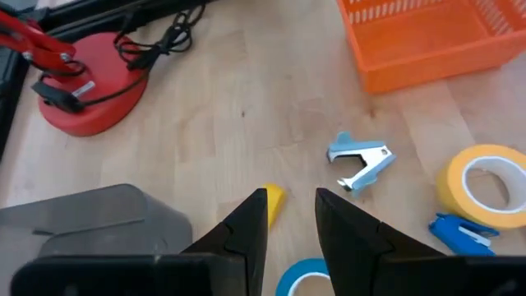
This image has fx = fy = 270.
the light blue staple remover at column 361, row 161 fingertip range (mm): 150
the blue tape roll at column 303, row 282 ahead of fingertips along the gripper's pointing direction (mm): 68
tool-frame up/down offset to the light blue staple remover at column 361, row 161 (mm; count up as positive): -35
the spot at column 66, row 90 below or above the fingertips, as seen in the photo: above
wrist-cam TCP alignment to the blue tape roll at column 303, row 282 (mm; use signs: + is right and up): (20, -117)
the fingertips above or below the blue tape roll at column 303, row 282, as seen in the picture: above
